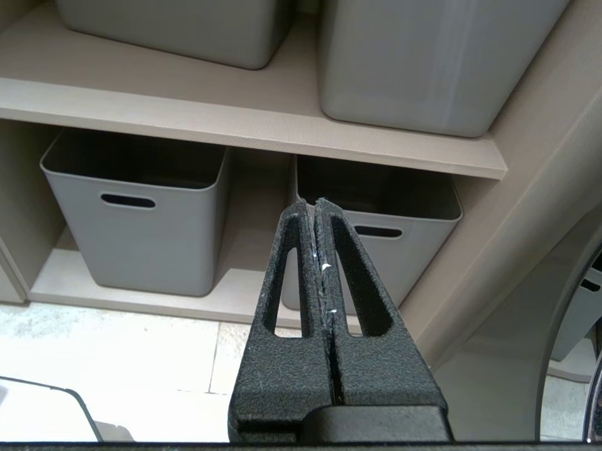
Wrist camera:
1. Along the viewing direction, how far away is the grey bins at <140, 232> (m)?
0.632 meters, roughly.
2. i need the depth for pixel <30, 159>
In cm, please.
Pixel <30, 159> sits about 66.9 centimeters away.
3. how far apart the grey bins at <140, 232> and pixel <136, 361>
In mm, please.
I get 254 millimeters.
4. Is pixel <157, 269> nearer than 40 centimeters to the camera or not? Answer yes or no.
No
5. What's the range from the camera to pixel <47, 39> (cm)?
Depth: 57.4 centimeters.
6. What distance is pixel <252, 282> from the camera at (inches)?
32.9 inches from the camera.
